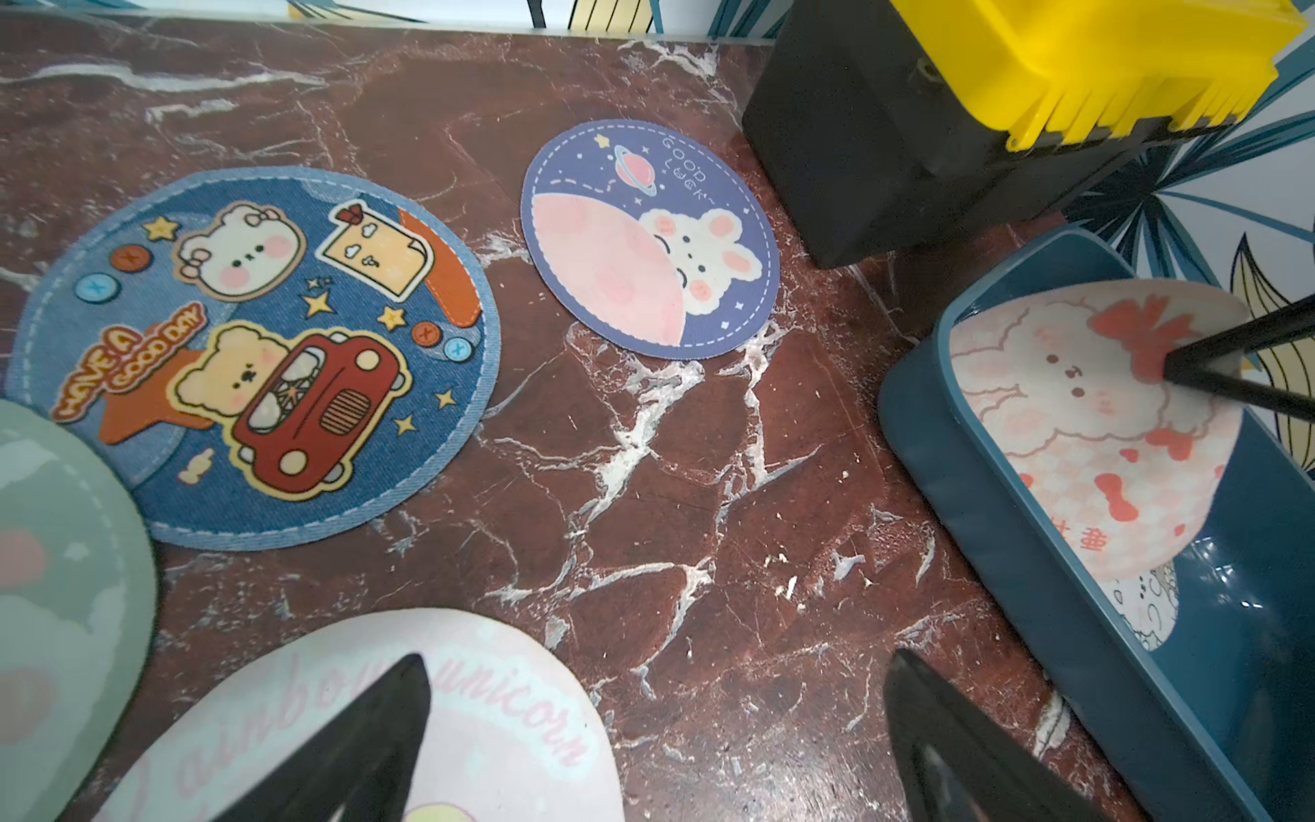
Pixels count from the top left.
> Pulling the red bow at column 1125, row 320 to centre it in the picture: is the leading edge its left or right side?
left
> If the camera panned left, would the red bow's distance from the centre of the view grow?
yes
